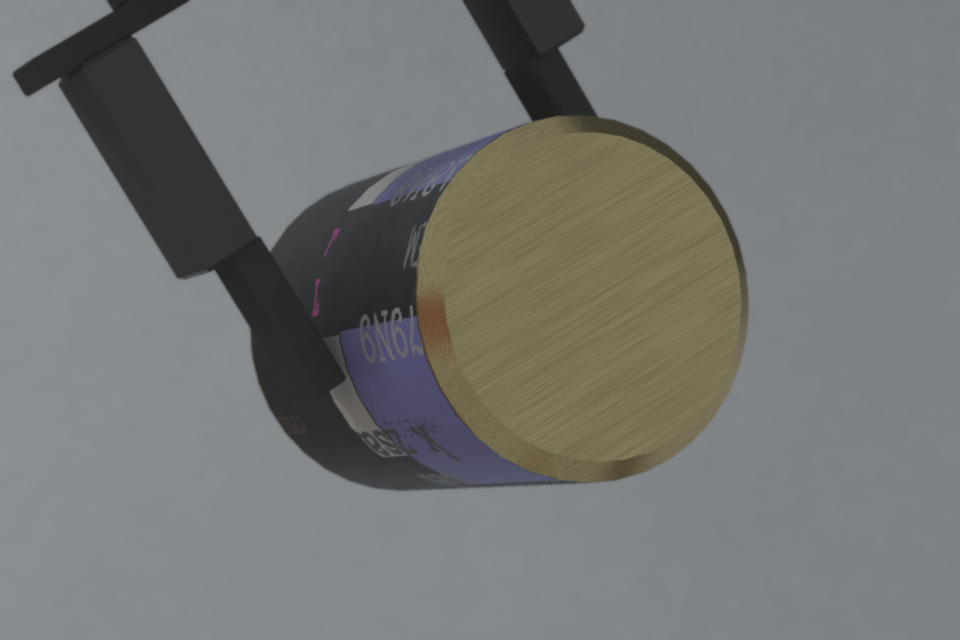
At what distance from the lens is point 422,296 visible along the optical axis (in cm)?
50.7

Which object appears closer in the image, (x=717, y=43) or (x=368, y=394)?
(x=368, y=394)

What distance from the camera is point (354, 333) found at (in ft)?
1.768

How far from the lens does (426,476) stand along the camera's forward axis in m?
0.563

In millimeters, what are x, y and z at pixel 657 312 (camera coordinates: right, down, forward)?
(36, -2, 524)

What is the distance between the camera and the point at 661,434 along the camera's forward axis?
522 millimetres

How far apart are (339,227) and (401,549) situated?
354 mm

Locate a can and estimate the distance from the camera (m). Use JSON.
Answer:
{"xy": [516, 312], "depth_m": 0.511}

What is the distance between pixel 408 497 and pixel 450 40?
178 millimetres

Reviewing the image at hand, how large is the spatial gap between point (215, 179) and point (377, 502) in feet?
1.263

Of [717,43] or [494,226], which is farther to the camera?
[717,43]

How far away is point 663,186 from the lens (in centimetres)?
52.6

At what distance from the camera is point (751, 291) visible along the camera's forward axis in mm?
936

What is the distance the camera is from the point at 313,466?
91.3cm

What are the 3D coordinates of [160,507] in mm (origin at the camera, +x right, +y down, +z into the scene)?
(-112, 65, 908)

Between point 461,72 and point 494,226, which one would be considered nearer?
point 494,226

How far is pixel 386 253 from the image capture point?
52.6cm
